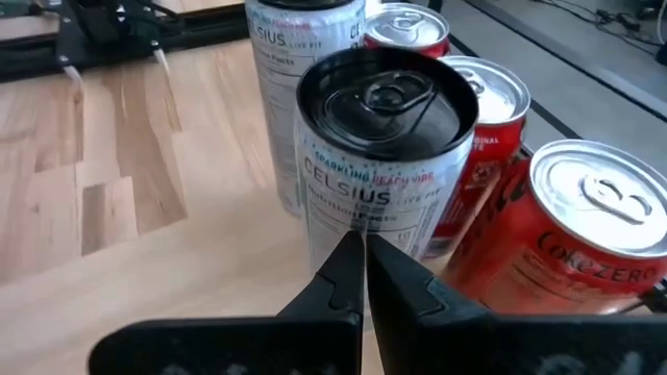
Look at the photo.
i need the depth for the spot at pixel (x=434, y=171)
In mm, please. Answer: around 107 mm
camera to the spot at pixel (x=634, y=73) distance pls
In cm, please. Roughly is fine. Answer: around 203 cm
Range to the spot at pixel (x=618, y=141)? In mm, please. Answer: around 1641 mm
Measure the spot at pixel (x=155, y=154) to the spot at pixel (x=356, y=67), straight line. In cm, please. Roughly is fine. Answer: around 30 cm
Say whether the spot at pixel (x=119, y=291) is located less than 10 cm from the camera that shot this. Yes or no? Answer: no
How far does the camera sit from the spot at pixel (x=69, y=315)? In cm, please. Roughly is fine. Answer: around 21 cm
